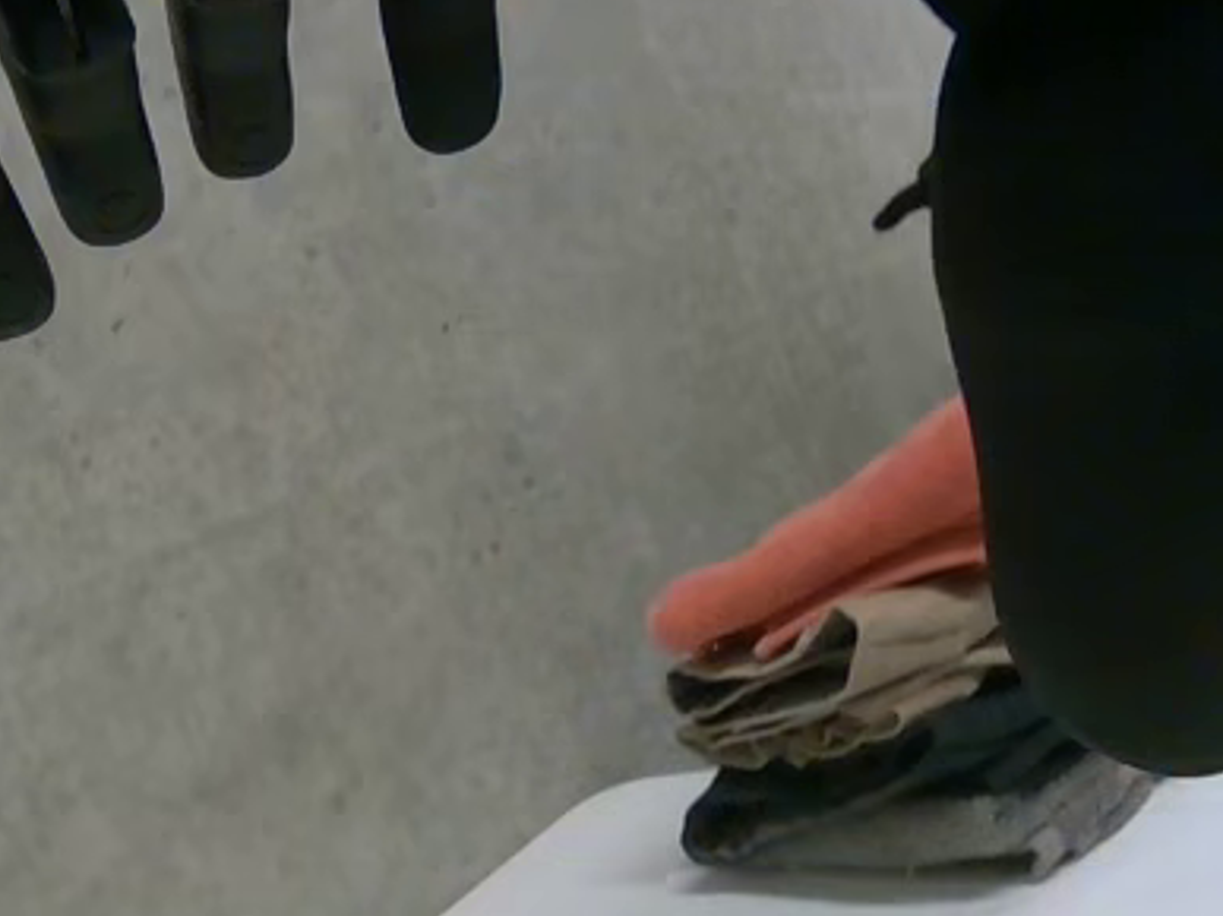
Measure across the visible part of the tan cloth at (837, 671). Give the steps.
Physical size ≈ 6.0 cm
Edge pixels: (820, 622), (864, 744)
Size in the image = √((864 - 820)² + (744 - 622)²) = 130 px
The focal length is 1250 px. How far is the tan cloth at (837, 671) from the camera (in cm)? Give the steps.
Distance = focal length · physical size / size in the image = 1250 · 6.0 / 130 = 57.7 cm
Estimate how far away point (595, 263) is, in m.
1.141
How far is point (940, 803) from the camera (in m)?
0.563
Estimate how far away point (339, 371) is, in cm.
89.7
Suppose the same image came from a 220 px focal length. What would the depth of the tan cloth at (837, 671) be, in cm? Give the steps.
Distance = focal length · physical size / size in the image = 220 · 6.0 / 130 = 10.2 cm
